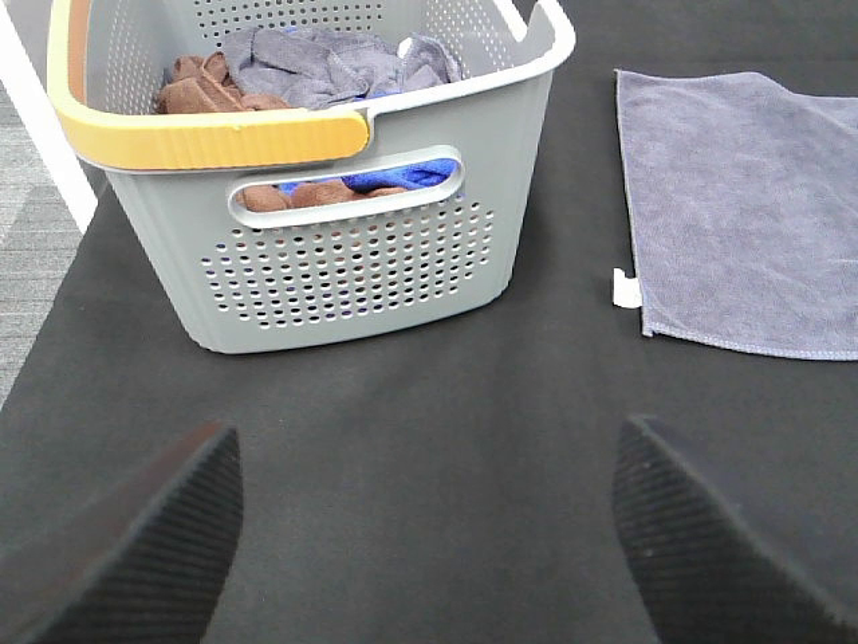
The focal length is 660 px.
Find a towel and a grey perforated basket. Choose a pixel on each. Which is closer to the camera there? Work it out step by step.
Towel: pixel (740, 164), depth ≈ 58.2 cm
Grey perforated basket: pixel (331, 274), depth ≈ 38.7 cm
Comparison: 38.7 < 58.2
Closer to the camera: grey perforated basket
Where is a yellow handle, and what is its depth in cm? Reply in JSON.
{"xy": [248, 140], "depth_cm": 29.6}
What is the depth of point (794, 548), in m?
0.076
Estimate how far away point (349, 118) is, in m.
0.299
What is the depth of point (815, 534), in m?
0.081
